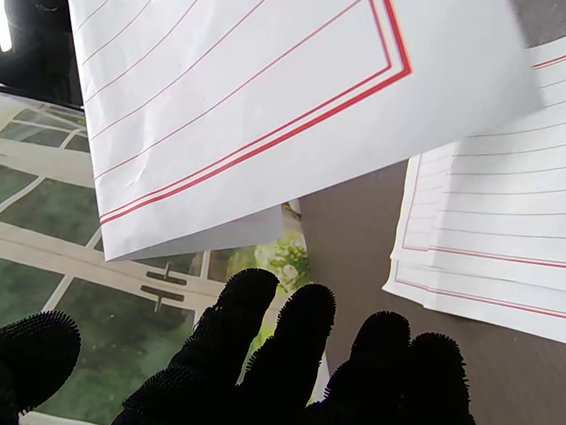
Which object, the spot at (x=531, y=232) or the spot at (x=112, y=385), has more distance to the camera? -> The spot at (x=112, y=385)
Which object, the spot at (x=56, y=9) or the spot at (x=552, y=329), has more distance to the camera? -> The spot at (x=552, y=329)
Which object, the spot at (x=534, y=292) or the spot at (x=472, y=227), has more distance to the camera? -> The spot at (x=472, y=227)
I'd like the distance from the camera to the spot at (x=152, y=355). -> Approx. 43.5 centimeters
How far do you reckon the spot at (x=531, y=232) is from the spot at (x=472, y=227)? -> Approx. 4.8 centimeters
